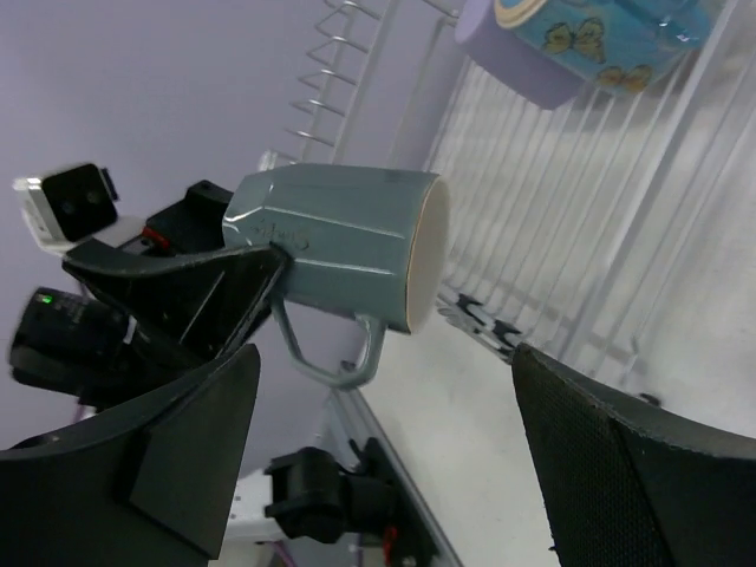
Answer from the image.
Query: How much approach distance remains between the fingertips and the dark teal mug at (363,230), in inches? Digits only.
Result: 2.7
Query: how far do I still have to push forward to be even with the light blue cup at (620,44)
Use inches. Digits only.
Result: 9.1
Query: Is it a move to the right to line the TCP up with the light blue cup at (620,44)? Reply YES or NO.
Result: YES
Query: how far sideways is the dark teal mug at (363,230) from the tool tip
Use inches. Digits only. Use signs: + is right.
Result: -0.4
